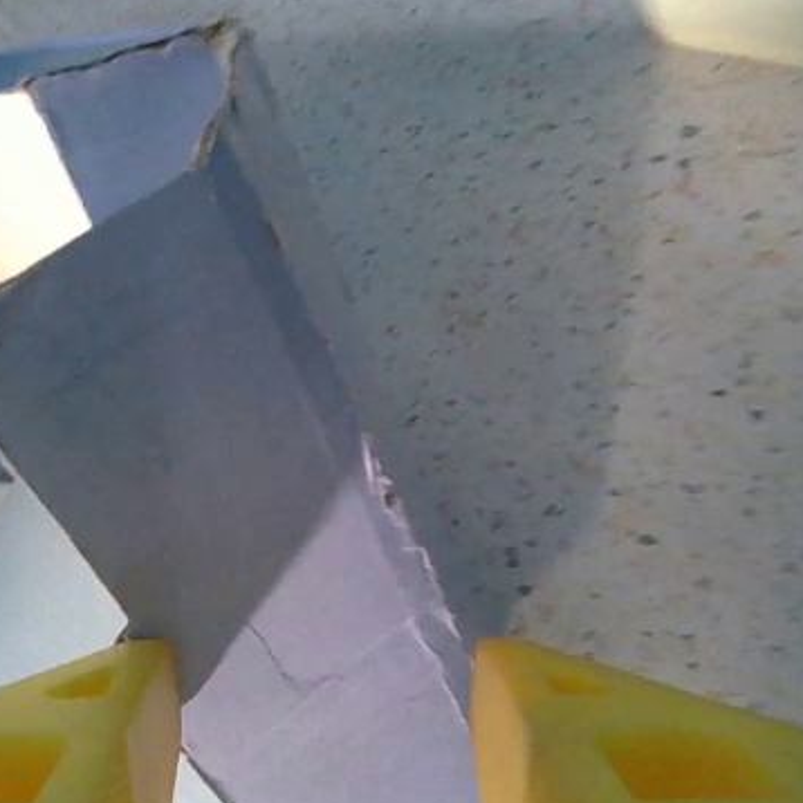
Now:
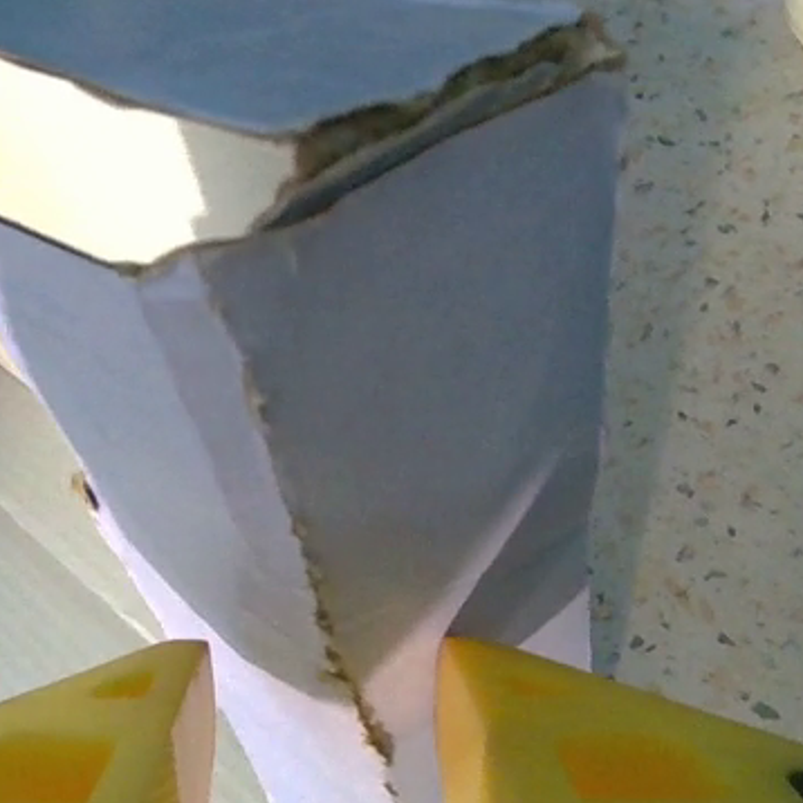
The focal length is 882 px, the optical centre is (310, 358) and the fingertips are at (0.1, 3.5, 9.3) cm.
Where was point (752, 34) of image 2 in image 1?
[608, 32]
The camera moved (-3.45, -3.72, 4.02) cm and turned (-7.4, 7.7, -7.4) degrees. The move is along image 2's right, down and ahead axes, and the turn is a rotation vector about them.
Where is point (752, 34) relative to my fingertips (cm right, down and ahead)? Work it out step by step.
Same point in image 1: (608, 32)
Lens distortion: small
Corrected for the turn = (608, 32) rotated by (7.4, -7.7, 7.4) degrees = (540, -53)
Parallax in x = 540 - 752 = -212 px
Pixels from centre = 540 - 310 = 230 px
Depth = (focal length * move right - pixels from centre * move ahead) / parallax = (882 * (-3.45) - 230 * 4.02) / (-212) = (-3042.9 - 924.6) / (-212) = -3967.5 / (-212) = 18.7 cm
Right of the camera: about 9.5 cm
Down from the camera: about -7.0 cm
Offset = (right, down, depth) - fingertips = (9.5, -7.0, 18.7) - (0.1, 3.5, 9.3) = (9.4, -10.5, 9.4) cm
Between the fingers? no
